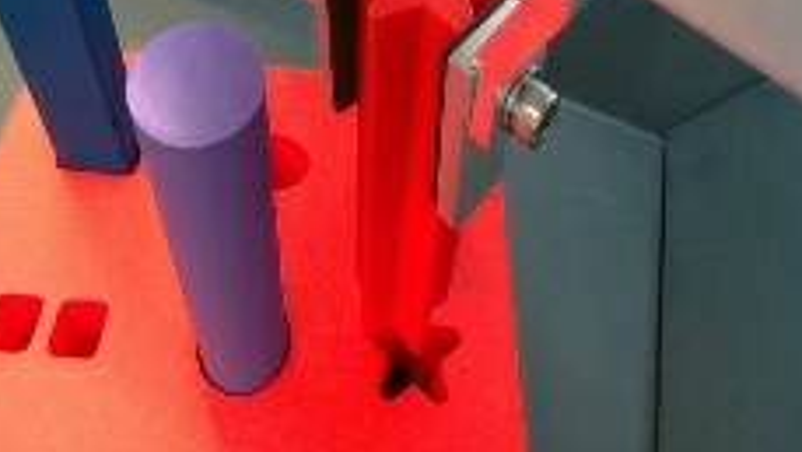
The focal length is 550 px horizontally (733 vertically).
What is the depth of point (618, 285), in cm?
30.0
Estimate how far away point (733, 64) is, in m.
0.32
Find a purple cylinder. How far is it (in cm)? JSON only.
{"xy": [197, 89], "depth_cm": 12.9}
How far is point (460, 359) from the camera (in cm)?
21.6
